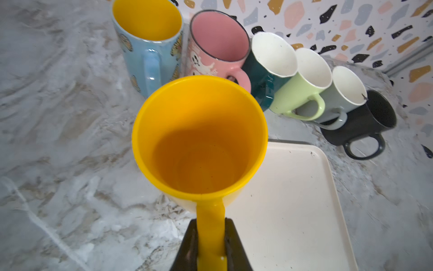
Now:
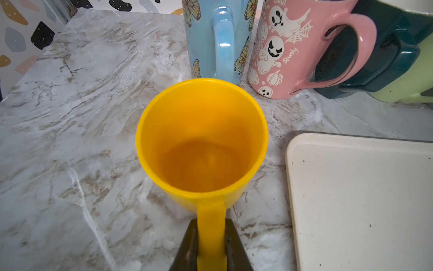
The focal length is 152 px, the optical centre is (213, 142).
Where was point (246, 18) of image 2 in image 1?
[172, 55]
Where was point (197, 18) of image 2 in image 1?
[130, 50]
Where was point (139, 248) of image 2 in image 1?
[91, 234]
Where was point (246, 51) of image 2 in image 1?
[178, 72]
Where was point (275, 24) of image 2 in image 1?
[194, 62]
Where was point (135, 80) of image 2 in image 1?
[68, 82]
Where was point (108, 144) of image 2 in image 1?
[45, 151]
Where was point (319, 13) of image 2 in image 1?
[220, 66]
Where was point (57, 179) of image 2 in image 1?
out of view
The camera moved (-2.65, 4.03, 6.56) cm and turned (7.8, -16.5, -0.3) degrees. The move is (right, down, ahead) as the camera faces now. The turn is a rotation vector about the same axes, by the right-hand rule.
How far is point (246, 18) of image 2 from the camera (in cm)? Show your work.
In image 1: (172, 55)
Lens distortion: small, but non-square pixels can throw off triangulation
Estimated depth ~ 15.7 cm
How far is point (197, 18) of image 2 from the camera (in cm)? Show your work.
In image 1: (130, 50)
Lens distortion: small, but non-square pixels can throw off triangulation
Estimated depth ~ 15.4 cm
